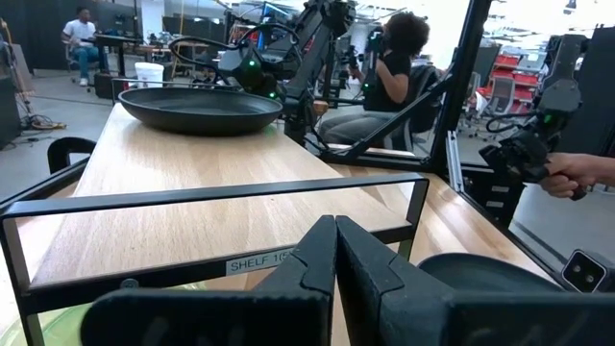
The arm's lateral step to align the jaws with the dark plate @ (468, 272) is 190mm right.
Moving straight along its axis, the tool tip reaches the level of the dark plate @ (468, 272) after 231mm.
As shown by the wrist cam, the gripper reaches the dark plate @ (468, 272) in aim by moving down.
